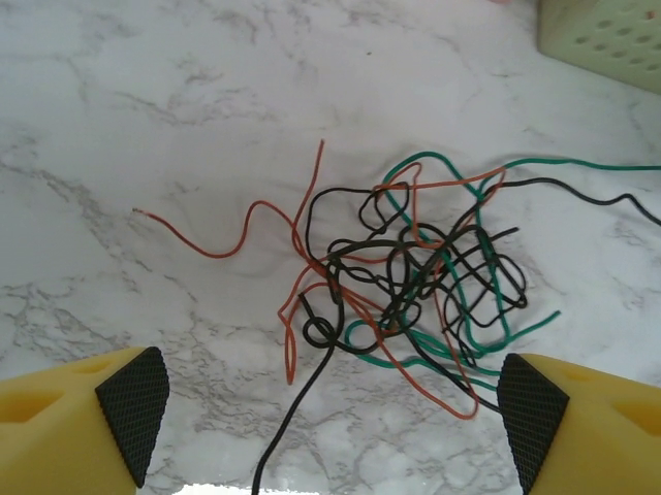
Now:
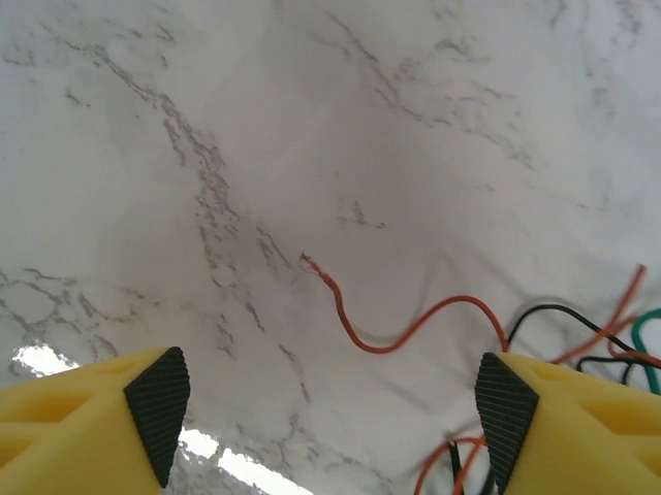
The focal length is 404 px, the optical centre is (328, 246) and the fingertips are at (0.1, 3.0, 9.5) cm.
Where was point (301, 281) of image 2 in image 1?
[161, 236]
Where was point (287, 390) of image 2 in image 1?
[180, 299]
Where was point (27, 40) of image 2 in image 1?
out of view
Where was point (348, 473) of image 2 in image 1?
[242, 336]
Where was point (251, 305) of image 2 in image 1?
[138, 260]
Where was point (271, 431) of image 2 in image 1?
[181, 327]
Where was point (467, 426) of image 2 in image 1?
[306, 281]
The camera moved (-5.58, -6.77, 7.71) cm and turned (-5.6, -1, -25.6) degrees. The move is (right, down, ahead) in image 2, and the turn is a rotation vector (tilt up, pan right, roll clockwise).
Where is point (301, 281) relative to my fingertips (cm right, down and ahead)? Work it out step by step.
In image 1: (161, 236)
Lens distortion: small
Corrected for the turn = (161, 236) rotated by (5.6, 1, 25.6) degrees = (196, 127)
Disparity in y = 127 − 281 = -154 px
Pixels from centre = 127 − 246 = -119 px
Depth = (focal length × move down − pixels from centre × move ahead) / disparity = (404 × (-6.77) − (-119) × 7.71) / (-154) = (-2735.08 − (-917.49)) / (-154) = -1817.59 / (-154) = 11.8 cm
Right of the camera = (x − centre x) × depth / focal length = (301 − 328) × 11.8 / 404 = -0.8 cm
Down from the camera = (y − centre y) × depth / focal length = (281 − 246) × 11.8 / 404 = 1.0 cm
From the fingertips = (right, down, depth) − fingertips = (-0.8, 1.0, 11.8) − (0.1, 3.0, 9.5) = (-0.9, -2.0, 2.3) cm
Is that point where the fingertips would close? no
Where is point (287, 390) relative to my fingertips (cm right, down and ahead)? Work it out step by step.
In image 1: (180, 299)
Lens distortion: small
Corrected for the turn = (180, 299) rotated by (5.6, 1, 25.6) degrees = (188, 193)
Disparity in y = 193 − 390 = -197 px
Pixels from centre = 193 − 246 = -53 px
Depth = (focal length × move down − pixels from centre × move ahead) / disparity = (404 × (-6.77) − (-53) × 7.71) / (-197) = (-2735.08 − (-408.63)) / (-197) = -2326.45 / (-197) = 11.8 cm
Right of the camera = (x − centre x) × depth / focal length = (287 − 328) × 11.8 / 404 = -1.2 cm
Down from the camera = (y − centre y) × depth / focal length = (390 − 246) × 11.8 / 404 = 4.2 cm
From the fingertips = (right, down, depth) − fingertips = (-1.2, 4.2, 11.8) − (0.1, 3.0, 9.5) = (-1.3, 1.2, 2.3) cm
Is that point where the fingertips would close? no
